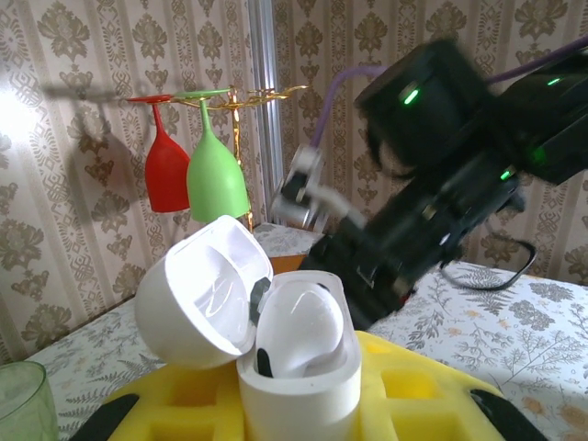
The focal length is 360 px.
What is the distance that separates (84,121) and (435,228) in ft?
1.782

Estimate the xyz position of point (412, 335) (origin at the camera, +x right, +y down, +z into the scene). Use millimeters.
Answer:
(165, 165, 512)

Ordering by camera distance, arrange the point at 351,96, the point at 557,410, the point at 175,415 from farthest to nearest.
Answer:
1. the point at 351,96
2. the point at 557,410
3. the point at 175,415

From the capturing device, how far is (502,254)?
708 mm

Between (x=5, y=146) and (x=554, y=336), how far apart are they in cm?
78.7

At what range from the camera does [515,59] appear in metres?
0.595

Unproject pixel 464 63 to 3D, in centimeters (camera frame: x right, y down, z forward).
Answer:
(10.2, -9.6, 21.7)

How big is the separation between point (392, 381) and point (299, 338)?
22 millimetres

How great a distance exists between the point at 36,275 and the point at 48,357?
0.120m

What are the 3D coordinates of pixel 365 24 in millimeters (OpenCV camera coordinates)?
(135, -391, 705)

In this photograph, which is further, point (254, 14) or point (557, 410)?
point (254, 14)

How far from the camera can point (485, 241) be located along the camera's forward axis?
71.7cm

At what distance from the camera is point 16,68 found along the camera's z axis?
0.466m

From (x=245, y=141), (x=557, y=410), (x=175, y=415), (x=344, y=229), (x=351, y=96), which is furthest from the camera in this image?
(x=245, y=141)

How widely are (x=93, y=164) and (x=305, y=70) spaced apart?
1.605 feet

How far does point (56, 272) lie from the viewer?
21.34 inches

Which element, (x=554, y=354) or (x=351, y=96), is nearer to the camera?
(x=554, y=354)

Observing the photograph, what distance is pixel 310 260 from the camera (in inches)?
8.95

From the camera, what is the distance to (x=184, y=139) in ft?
2.324

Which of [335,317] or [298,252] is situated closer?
[335,317]

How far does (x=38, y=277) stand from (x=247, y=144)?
20.07 inches

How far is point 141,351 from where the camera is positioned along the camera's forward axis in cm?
50.9

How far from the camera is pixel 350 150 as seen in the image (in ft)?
2.666
